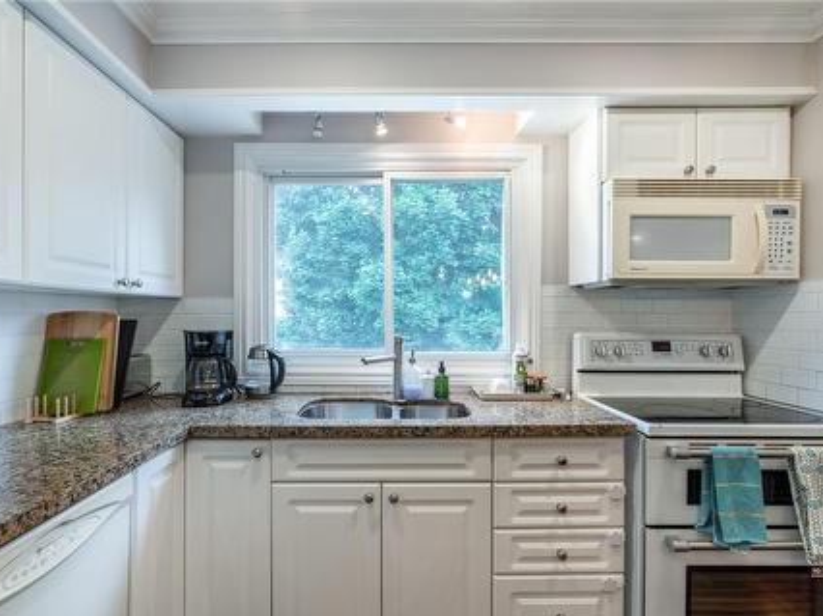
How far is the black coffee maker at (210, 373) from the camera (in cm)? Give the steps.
Edge pixels: (210, 330), (210, 405)
Physical span ≈ 30.9 cm
Apparent span = 405 - 330 = 75 px
Focal length ≈ 540 px
Depth = focal length * physical span / apparent span = 540 * 30.9 / 75 = 222.5 cm
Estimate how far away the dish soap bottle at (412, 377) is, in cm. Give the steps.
Edge pixels: (412, 349), (412, 400)
Physical span ≈ 22.1 cm
Apparent span = 400 - 349 = 51 px
Depth = focal length * physical span / apparent span = 540 * 22.1 / 51 = 234.0 cm
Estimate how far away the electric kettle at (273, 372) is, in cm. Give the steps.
Edge pixels: (267, 345), (267, 394)
Physical span ≈ 21.7 cm
Apparent span = 394 - 345 = 49 px
Depth = focal length * physical span / apparent span = 540 * 21.7 / 49 = 239.1 cm
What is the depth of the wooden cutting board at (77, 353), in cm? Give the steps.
Edge pixels: (80, 310), (80, 415)
Physical span ≈ 38.6 cm
Apparent span = 415 - 310 = 105 px
Depth = focal length * physical span / apparent span = 540 * 38.6 / 105 = 198.5 cm
